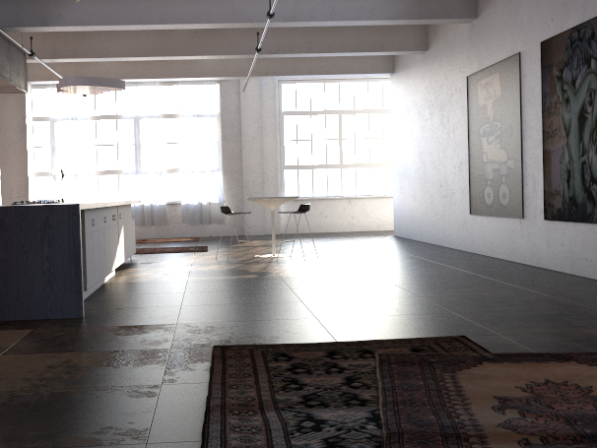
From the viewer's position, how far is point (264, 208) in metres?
21.2

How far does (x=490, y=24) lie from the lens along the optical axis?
1231 cm

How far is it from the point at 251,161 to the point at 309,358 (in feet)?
52.6

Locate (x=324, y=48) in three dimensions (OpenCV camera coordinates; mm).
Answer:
(458, -3123, 15558)

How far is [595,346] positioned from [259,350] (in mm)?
2065

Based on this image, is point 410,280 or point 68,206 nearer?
point 68,206

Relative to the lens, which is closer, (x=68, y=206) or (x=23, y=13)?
(x=68, y=206)

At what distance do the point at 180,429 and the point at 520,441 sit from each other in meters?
1.39

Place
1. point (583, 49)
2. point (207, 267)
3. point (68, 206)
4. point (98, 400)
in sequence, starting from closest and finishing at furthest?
point (98, 400), point (68, 206), point (583, 49), point (207, 267)

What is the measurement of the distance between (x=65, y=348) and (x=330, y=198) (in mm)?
15863

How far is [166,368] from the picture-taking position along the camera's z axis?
503cm

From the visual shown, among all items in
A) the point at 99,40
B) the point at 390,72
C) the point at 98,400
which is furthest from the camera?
the point at 390,72

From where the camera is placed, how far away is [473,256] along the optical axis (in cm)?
1272

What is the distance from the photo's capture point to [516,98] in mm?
11347

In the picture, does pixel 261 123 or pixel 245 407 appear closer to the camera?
pixel 245 407

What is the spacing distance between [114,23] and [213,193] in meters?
8.82

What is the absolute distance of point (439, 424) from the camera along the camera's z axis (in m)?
3.62

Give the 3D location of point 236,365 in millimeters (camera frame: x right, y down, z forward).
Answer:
(-353, 812, 4984)

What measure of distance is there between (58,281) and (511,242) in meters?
6.60

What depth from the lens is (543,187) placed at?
10.6 meters

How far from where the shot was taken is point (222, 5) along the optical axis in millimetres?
12493

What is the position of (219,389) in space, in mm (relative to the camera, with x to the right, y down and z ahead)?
(-400, 835, 4391)

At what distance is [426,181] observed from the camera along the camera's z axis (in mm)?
16188
